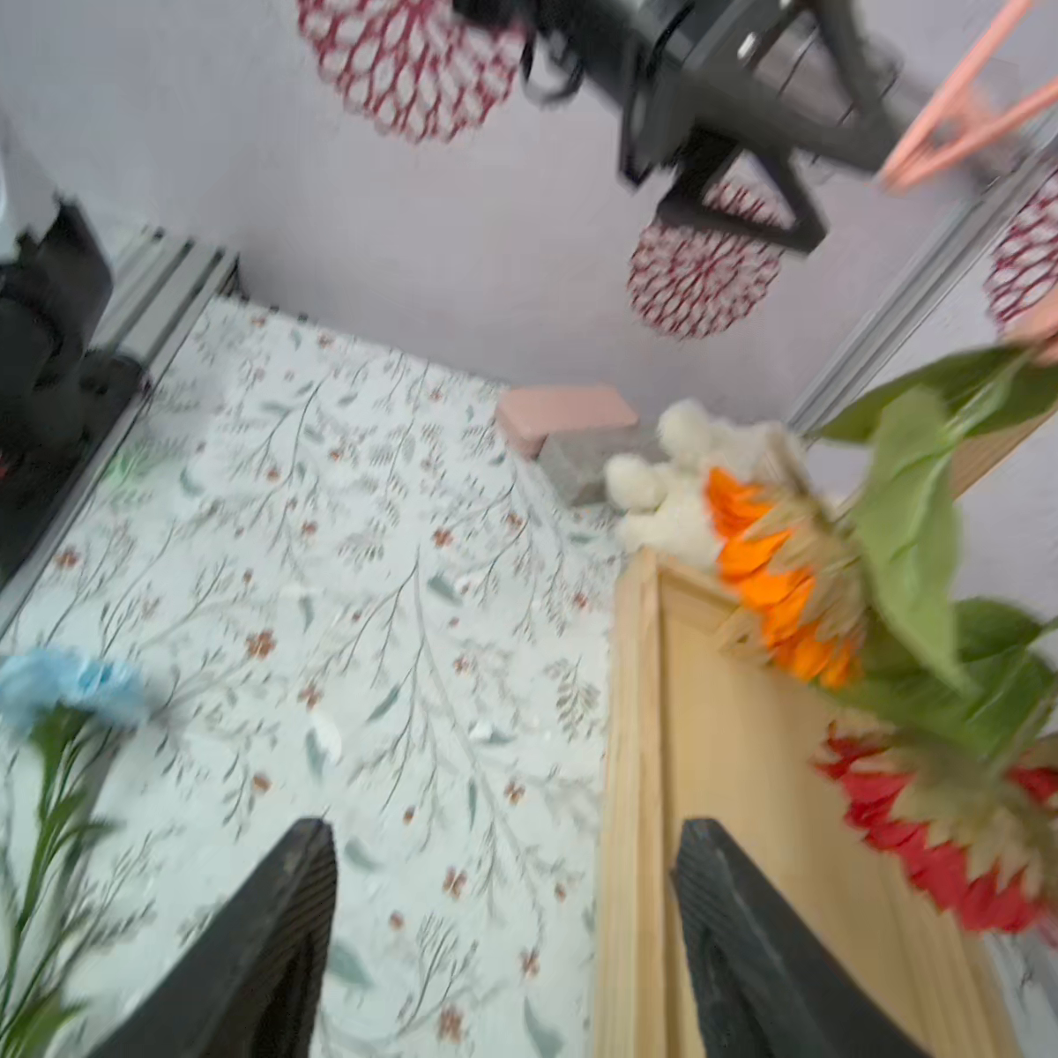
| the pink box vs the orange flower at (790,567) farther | the pink box |
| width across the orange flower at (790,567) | 4.0 cm |
